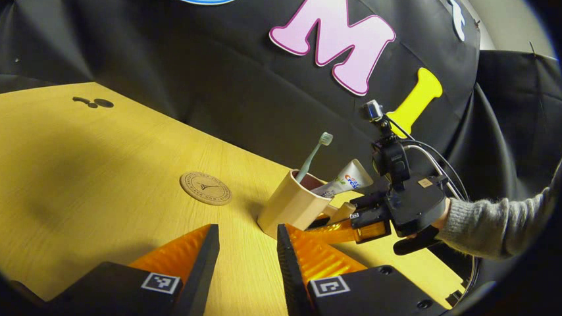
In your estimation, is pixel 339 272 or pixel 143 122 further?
pixel 143 122

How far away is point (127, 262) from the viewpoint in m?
0.13

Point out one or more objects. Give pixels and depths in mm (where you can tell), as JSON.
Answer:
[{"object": "toothpaste", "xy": [347, 182]}, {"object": "toothbrush", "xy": [314, 153]}, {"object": "bench", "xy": [49, 181]}, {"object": "coaster", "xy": [205, 187], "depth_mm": 319}, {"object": "cup", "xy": [291, 205], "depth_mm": 284}]

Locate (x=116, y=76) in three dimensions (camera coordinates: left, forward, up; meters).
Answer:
(0.457, 0.412, 0.247)

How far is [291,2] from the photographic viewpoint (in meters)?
0.40

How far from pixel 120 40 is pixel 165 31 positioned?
13.8 centimetres

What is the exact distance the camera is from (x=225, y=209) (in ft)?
0.98

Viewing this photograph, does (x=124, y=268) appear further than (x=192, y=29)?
No

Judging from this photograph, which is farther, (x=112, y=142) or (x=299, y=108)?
(x=299, y=108)

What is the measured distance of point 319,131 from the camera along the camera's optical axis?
0.65 m

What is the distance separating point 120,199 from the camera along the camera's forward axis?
187mm

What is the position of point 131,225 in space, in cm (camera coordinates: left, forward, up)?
(14.8, 16.7, -8.6)

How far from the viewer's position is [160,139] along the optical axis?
38.6cm

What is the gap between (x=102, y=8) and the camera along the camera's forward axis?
256 millimetres

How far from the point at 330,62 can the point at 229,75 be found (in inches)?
11.14

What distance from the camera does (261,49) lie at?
1.522 ft

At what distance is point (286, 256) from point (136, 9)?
638mm

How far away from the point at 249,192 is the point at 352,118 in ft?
1.44
